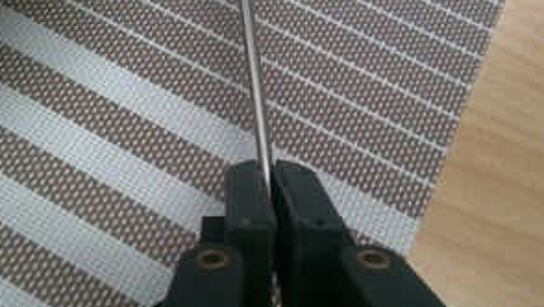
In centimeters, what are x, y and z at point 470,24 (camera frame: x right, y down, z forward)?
(6.8, -4.4, 14.8)

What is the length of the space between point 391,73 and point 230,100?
0.176ft

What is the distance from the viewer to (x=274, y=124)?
0.405 ft

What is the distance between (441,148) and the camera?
0.426 feet

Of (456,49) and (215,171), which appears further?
(456,49)

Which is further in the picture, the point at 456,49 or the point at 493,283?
the point at 456,49

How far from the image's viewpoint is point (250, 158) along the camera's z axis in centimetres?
11.8

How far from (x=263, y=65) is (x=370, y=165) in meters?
0.045

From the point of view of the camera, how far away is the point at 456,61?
142 millimetres

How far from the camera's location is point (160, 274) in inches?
4.06

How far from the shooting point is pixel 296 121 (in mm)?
125

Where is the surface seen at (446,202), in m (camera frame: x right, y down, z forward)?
(0.051, 0.015, 0.124)

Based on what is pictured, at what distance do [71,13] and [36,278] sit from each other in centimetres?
8.2

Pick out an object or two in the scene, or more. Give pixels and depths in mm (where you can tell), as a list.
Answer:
- striped placemat (69, 161): 109 mm
- metal utensil (252, 71)

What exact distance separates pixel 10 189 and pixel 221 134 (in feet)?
0.201

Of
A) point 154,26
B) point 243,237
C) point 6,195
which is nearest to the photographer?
point 243,237

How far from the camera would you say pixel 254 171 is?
0.302 feet

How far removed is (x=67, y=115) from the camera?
114 mm
